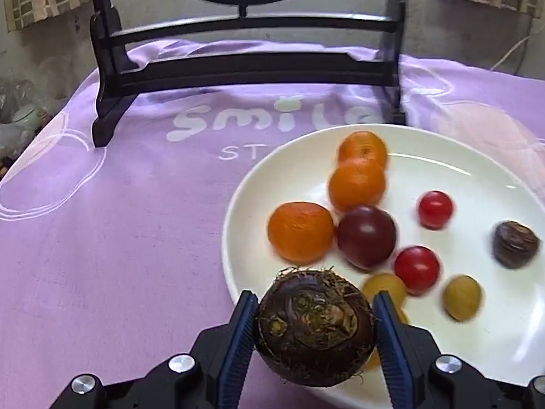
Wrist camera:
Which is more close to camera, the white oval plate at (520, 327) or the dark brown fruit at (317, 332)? The dark brown fruit is closer.
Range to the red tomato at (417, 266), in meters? I'd estimate 0.199 m.
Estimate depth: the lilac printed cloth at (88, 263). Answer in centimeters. Maybe 21.6 cm.
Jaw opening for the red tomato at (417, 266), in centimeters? I'd say 2.7 cm.
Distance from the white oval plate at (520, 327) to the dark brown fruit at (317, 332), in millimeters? About 174 mm apart.
